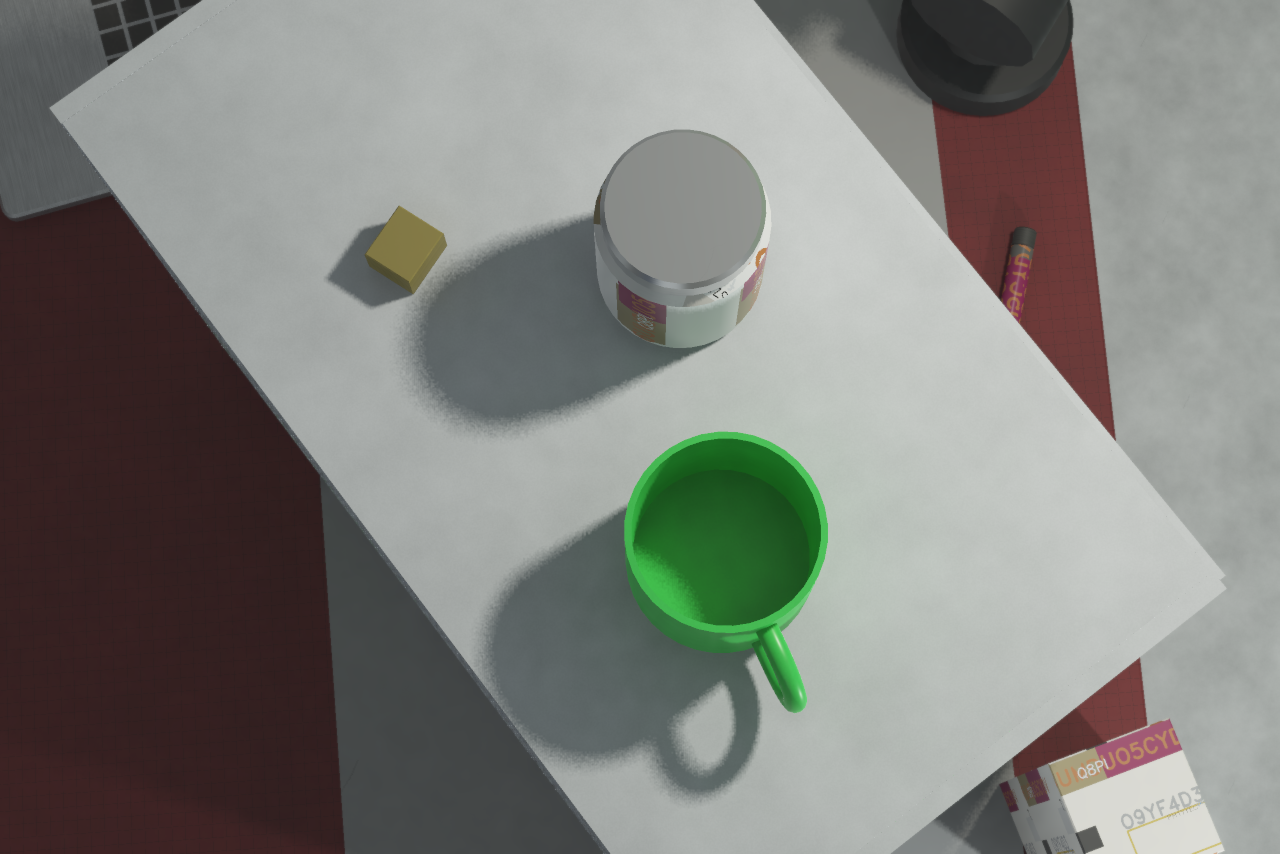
<question>How wide is the jar at pixel [681, 238], so I know how far to open the claw?</question>
<answer>7.5 centimeters</answer>
<question>From this vantage point, how far off is the block at pixel [406, 249]?</question>
<answer>110.7 centimeters</answer>
<question>To pick up the block at pixel [406, 249], how wide is it across?</question>
<answer>2.8 centimeters</answer>
